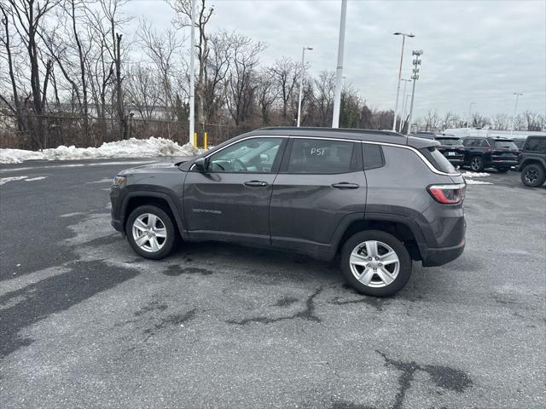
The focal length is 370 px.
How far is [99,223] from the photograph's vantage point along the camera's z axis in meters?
6.86

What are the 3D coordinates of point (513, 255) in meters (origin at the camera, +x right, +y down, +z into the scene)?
(3.95, 0.83, 6.06)

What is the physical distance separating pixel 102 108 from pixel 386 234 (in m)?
27.0

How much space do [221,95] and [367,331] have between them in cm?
4098

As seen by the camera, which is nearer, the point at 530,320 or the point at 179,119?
the point at 530,320

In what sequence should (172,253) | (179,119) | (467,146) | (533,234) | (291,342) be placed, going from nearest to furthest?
(291,342)
(172,253)
(533,234)
(467,146)
(179,119)

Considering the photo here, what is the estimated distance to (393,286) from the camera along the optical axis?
13.4ft

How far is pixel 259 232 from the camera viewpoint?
4.47 m

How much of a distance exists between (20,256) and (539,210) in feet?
39.1

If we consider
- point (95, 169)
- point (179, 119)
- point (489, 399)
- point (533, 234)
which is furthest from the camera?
point (179, 119)

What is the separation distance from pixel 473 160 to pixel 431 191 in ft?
61.1

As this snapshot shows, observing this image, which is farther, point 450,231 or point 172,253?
point 172,253

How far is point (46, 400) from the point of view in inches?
96.5

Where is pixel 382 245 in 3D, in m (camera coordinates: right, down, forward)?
(1.21, 0.46, 4.09)

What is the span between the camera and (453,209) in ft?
12.9

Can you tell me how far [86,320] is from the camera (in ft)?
11.4

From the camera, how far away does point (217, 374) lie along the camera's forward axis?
2791 millimetres

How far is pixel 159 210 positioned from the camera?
4906 mm

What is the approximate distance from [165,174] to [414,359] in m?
3.58

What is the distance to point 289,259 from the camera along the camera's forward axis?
527 cm

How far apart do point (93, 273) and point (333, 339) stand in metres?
3.05

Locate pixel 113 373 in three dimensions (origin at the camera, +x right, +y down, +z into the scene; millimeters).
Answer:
(-1196, 1266, 2756)

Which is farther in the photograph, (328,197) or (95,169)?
(95,169)
